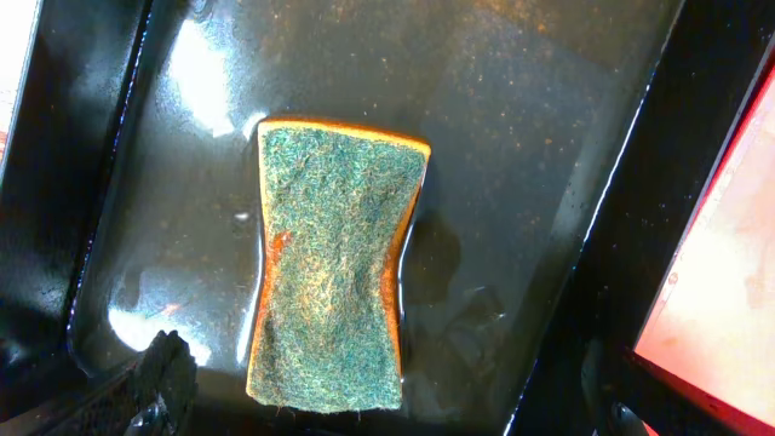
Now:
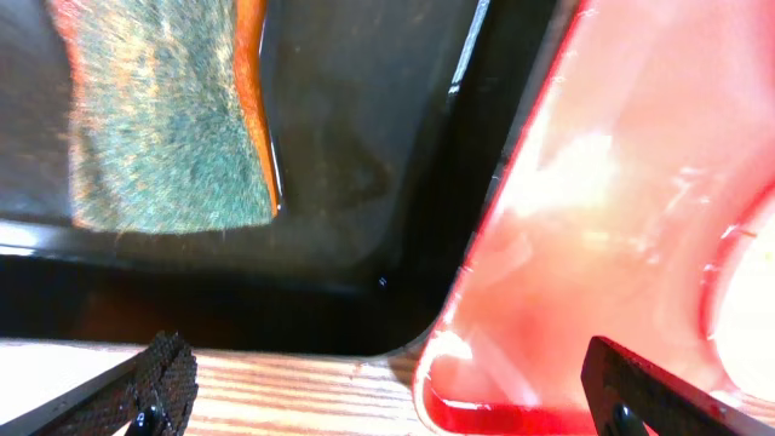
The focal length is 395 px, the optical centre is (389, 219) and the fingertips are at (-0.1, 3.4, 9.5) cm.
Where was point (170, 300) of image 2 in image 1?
out of view
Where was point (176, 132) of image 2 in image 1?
[337, 335]
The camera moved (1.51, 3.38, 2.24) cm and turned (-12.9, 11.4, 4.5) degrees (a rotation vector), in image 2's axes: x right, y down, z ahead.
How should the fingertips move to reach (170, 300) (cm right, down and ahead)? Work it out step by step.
In image 1: out of view, so can't triangulate
Estimated depth ~ 13.8 cm
Right of the camera = (x - centre x) * depth / focal length = (170 - 389) * 13.8 / 395 = -7.7 cm
Down from the camera = (y - centre y) * depth / focal length = (300 - 219) * 13.8 / 395 = 2.8 cm
From the fingertips = (right, down, depth) - fingertips = (-7.7, 2.8, 13.8) - (-0.1, 3.4, 9.5) = (-7.6, -0.6, 4.3) cm
Between the fingers? no
